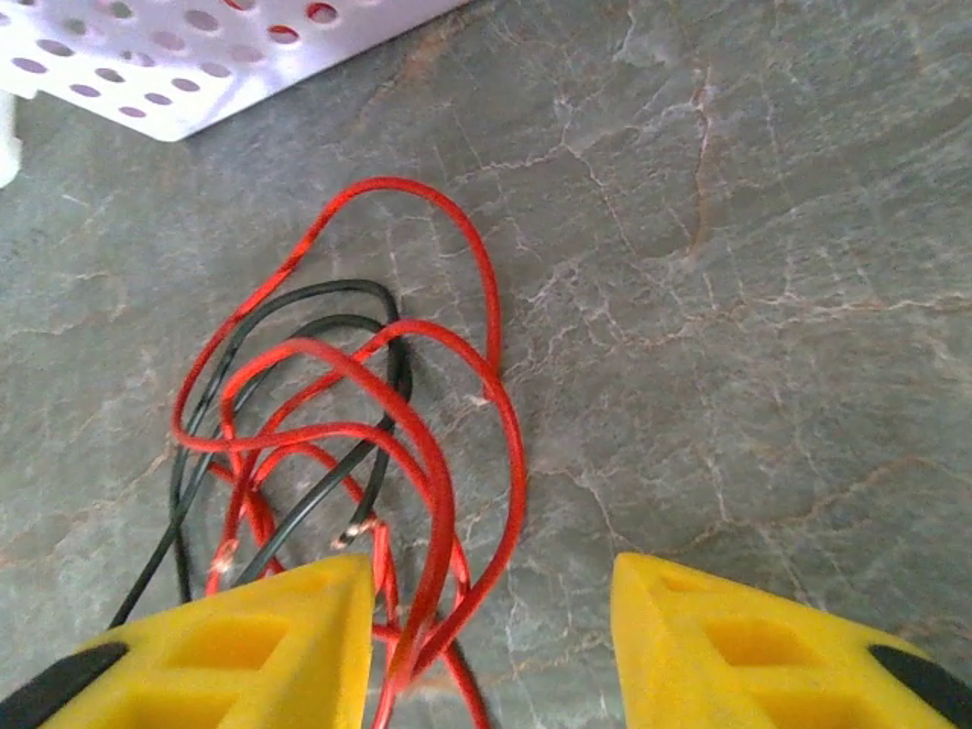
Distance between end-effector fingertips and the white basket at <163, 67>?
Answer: 18.0 cm
